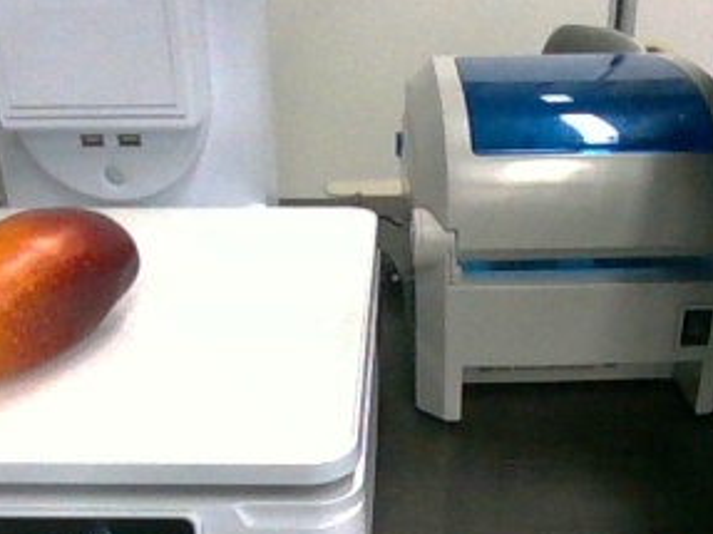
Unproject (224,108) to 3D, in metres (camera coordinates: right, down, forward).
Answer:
(-0.084, -0.100, 0.673)

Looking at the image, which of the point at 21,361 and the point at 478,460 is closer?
the point at 21,361

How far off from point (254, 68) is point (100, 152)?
0.11 m

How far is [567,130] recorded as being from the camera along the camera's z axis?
51.3cm

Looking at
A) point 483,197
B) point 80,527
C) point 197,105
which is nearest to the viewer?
point 80,527

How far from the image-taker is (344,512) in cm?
37.2

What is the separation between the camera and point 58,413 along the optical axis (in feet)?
1.29

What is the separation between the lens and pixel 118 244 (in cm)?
45.1

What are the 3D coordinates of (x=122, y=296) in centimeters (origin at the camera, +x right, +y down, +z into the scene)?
(-11.4, 1.6, 49.8)

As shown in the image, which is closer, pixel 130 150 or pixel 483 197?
pixel 483 197

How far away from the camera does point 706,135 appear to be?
0.51 m

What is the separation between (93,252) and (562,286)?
0.763ft

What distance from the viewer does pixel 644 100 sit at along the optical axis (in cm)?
52.6

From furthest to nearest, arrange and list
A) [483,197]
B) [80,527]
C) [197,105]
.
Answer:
[197,105]
[483,197]
[80,527]

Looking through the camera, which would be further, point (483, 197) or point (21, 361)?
point (483, 197)

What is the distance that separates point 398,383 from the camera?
596mm

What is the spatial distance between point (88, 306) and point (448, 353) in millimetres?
193

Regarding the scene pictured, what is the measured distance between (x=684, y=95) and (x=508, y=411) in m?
0.19

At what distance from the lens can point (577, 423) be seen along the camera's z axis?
0.55 metres

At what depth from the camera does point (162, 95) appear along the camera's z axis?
0.64 m

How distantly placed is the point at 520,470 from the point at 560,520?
4.6 cm

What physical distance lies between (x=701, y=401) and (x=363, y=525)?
248 millimetres

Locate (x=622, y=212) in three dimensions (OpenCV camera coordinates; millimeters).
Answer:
(132, -26, 504)
